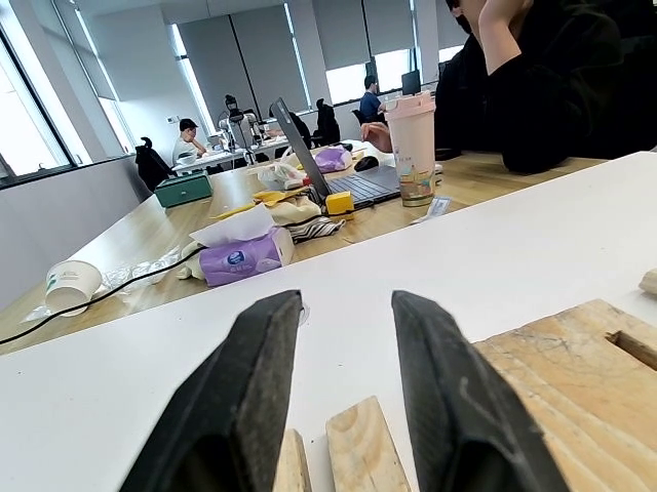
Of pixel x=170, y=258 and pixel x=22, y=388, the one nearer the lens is pixel x=22, y=388.
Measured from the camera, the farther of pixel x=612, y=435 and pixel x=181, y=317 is pixel x=181, y=317.
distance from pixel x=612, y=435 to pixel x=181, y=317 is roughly 14in
